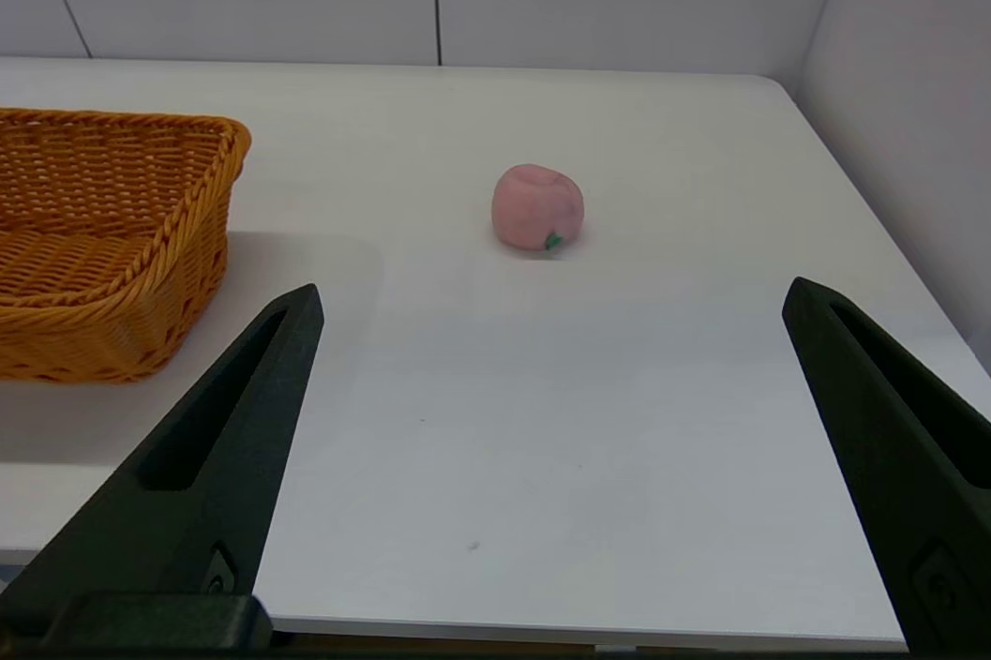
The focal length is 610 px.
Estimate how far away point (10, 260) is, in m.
0.39
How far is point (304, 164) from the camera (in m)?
0.49
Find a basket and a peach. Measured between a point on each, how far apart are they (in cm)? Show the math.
Basket: pixel (55, 238), depth ≈ 40.7 cm
Peach: pixel (538, 207), depth ≈ 38.7 cm
Difference across the image ≈ 32.6 cm
Depth difference = 40.7 − 38.7 = 2.0 cm
Straight-line distance = √(difference across the image² + depth difference²) = √(32.6² + 2.0²) = 32.7 cm
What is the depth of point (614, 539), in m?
0.26
